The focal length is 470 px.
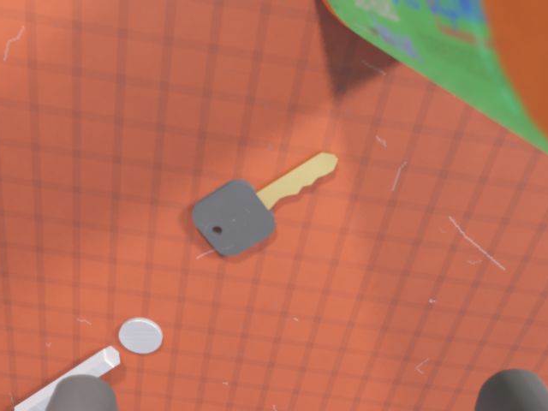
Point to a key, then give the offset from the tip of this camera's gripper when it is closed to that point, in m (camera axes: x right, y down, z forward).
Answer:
(253, 205), offset (-0.012, -0.041, 0.066)

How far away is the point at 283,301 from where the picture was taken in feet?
0.626

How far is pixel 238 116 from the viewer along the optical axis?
0.156 meters

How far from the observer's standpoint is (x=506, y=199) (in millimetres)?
173

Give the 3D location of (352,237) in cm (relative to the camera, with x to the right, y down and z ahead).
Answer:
(2.9, 1.2, 17.8)

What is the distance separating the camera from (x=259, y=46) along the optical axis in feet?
0.480

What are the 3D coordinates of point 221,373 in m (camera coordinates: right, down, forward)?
(-0.023, 0.075, 0.208)

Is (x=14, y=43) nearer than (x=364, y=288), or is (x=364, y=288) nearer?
(x=14, y=43)

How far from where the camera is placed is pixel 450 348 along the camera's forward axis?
0.204 m

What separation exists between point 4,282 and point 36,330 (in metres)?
0.026

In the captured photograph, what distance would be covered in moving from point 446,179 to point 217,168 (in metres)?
0.080

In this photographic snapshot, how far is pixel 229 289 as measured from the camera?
0.614 ft

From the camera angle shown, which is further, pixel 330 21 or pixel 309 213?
pixel 309 213

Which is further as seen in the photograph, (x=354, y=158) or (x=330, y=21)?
(x=354, y=158)

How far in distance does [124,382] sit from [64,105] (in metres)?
0.126

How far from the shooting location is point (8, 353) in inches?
7.84

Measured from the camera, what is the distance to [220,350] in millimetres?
201

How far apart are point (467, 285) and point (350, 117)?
0.085 m

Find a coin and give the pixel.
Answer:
[140, 335]
